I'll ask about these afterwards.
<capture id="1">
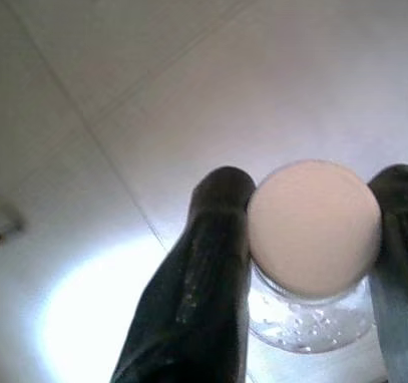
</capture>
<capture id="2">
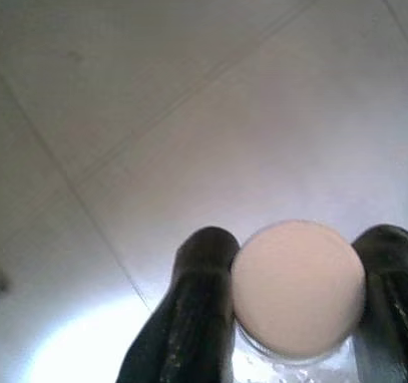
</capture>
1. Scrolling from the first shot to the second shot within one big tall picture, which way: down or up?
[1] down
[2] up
[2]
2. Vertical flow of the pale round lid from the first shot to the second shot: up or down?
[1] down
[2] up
[1]
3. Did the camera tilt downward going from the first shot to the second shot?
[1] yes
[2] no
[2]
